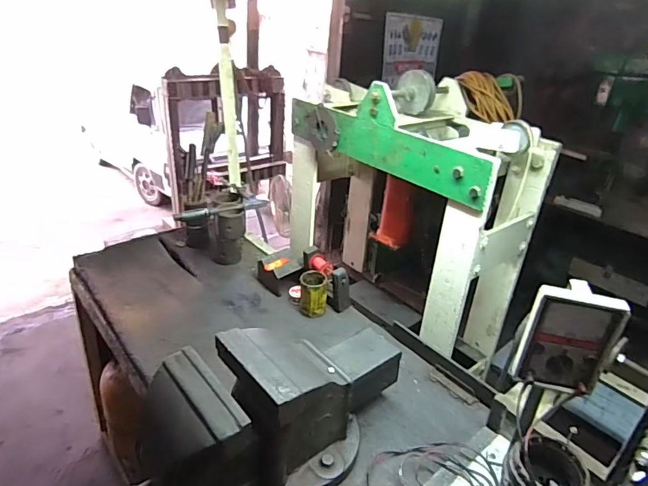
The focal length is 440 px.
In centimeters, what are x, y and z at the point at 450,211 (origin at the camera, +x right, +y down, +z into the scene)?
(32.2, -8.0, 110.3)

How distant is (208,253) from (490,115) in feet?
3.34

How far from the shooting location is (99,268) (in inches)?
58.04

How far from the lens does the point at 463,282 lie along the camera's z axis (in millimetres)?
1135

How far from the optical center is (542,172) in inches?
46.93

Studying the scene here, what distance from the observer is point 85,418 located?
1.92 meters

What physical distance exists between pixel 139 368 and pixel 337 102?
38.98 inches

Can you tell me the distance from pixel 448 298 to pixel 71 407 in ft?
5.65

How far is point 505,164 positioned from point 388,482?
92.3 centimetres

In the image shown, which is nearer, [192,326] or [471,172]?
[471,172]

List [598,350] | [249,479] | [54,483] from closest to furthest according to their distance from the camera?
[598,350] → [249,479] → [54,483]

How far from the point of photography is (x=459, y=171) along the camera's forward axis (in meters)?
1.04

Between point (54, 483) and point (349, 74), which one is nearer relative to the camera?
point (54, 483)

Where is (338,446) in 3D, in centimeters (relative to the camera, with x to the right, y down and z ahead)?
(2.9, 40.3, 87.0)

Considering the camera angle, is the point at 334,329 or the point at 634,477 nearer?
the point at 634,477

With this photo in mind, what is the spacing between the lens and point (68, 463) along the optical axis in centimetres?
174.1

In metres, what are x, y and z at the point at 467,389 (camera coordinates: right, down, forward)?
(0.350, 0.355, 1.055)

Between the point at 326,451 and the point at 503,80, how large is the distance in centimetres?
111.4

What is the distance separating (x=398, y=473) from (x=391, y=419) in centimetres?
14.5

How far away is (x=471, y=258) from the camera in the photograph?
3.596 feet

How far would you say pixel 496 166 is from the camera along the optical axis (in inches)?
38.31

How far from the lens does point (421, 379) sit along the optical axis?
43.08 inches

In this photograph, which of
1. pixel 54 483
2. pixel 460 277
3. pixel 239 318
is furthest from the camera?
pixel 54 483
